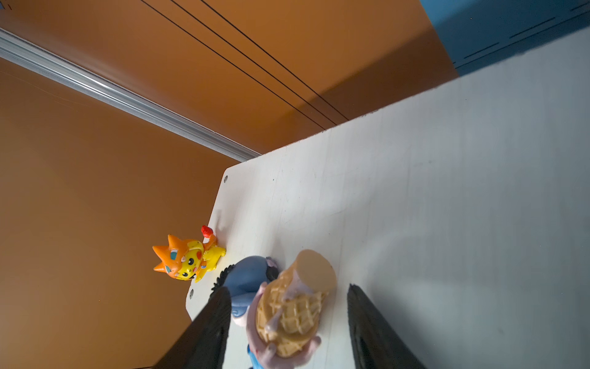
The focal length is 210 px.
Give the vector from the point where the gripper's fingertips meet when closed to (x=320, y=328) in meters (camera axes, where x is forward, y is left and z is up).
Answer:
(0.020, -0.019, -0.027)

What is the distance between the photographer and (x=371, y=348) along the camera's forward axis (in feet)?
0.23

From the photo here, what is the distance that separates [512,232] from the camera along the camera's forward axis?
6.9cm

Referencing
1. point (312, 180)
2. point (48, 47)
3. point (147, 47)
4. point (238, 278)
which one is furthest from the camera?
point (48, 47)

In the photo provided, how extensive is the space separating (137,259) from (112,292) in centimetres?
8.5

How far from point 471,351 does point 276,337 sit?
0.236 ft

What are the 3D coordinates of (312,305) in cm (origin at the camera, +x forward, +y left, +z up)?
(9.3, -1.1, -5.3)

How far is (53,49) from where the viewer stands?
469 mm

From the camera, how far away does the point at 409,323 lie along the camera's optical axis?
8.3cm

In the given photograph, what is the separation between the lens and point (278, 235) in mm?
173

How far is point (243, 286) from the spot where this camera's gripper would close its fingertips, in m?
0.05

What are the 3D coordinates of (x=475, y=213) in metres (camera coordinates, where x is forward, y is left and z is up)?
(0.078, -0.071, -0.012)

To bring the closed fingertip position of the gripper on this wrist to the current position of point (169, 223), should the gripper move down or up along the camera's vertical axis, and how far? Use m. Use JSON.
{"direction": "down", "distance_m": 0.074}

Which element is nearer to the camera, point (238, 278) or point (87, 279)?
point (238, 278)

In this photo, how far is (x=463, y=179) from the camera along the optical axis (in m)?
0.08

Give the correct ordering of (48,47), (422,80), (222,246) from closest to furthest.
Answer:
(222,246), (422,80), (48,47)

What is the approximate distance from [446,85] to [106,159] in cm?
72.0

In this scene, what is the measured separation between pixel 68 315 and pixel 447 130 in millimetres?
782

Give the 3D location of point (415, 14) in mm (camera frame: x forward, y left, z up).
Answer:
(253, -156, 188)

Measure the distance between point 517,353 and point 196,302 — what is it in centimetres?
29.6

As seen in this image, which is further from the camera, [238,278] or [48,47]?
[48,47]

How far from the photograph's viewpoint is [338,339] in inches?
4.10

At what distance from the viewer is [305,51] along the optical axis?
33.6cm

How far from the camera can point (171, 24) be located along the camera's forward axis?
34.1 centimetres

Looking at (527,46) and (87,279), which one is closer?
(527,46)

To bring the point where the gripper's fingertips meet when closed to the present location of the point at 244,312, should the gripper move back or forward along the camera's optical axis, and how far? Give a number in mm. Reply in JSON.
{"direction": "forward", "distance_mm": 41}

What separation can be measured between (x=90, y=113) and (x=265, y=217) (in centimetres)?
63.0
